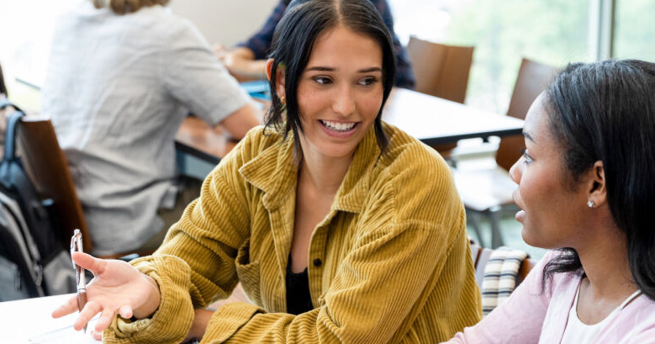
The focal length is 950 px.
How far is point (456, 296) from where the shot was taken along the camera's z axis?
1.62m

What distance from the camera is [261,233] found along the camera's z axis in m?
1.69

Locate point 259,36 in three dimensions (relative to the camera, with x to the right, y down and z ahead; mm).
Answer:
(-304, -604, 4279)

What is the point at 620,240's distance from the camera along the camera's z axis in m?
1.19

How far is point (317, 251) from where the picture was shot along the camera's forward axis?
1633 millimetres

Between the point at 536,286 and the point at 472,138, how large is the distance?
1637 mm

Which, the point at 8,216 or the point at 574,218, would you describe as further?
the point at 8,216

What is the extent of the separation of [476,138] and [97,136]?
1.17 meters

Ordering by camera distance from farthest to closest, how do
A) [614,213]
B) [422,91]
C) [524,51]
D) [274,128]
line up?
[524,51] → [422,91] → [274,128] → [614,213]

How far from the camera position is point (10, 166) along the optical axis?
2.64 m

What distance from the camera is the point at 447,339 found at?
1.57 meters

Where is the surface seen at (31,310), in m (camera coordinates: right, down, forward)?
(-0.53, 0.25, 1.69)

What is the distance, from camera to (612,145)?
3.62ft

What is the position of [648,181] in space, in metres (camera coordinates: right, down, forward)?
(0.36, 0.01, 1.08)

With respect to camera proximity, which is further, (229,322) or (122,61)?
(122,61)

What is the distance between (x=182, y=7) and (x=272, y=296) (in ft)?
9.77

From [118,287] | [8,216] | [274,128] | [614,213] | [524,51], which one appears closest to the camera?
[614,213]

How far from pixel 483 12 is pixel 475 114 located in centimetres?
219

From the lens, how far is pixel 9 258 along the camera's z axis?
2550mm

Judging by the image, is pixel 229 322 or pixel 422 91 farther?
pixel 422 91

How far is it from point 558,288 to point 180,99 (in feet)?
6.03

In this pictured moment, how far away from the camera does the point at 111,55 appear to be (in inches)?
114

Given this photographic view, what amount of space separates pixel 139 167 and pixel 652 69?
208 centimetres
